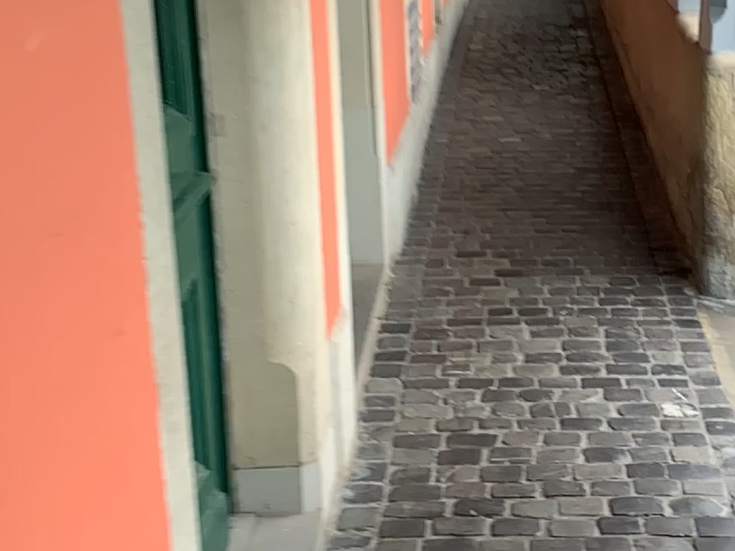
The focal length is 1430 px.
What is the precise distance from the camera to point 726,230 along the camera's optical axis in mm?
4350

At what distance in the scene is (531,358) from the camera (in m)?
3.95

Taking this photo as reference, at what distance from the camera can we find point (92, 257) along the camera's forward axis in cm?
135

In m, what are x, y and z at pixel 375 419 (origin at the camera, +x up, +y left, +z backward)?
(-0.35, -0.02, -3.60)

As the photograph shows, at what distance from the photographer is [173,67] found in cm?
180

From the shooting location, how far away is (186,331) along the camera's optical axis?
2604mm

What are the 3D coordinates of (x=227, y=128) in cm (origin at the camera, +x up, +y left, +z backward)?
(29, 28, -287)

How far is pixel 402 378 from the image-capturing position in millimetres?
3856

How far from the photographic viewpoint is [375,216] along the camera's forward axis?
15.3ft

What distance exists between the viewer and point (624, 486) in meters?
3.17

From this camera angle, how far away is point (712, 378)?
3.77 meters
